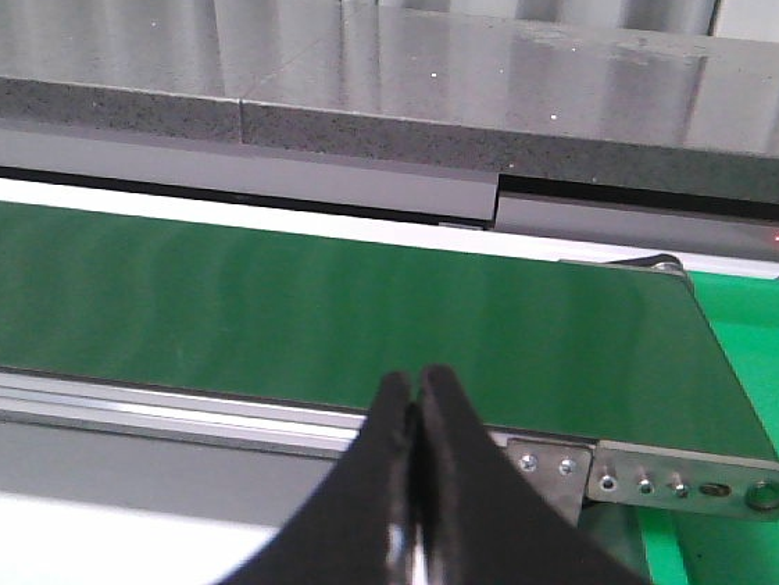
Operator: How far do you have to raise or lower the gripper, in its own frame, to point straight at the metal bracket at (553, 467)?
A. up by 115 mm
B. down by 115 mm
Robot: B
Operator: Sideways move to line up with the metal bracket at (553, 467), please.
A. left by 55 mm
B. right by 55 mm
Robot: B
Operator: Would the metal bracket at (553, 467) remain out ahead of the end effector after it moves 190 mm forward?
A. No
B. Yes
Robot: A
